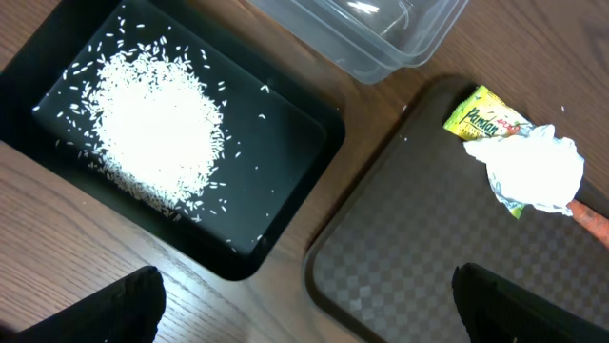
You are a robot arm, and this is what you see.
TCP advance needed to reach the black tray at 288,143	9 in
the black tray at 288,143 left-right relation to gripper	left
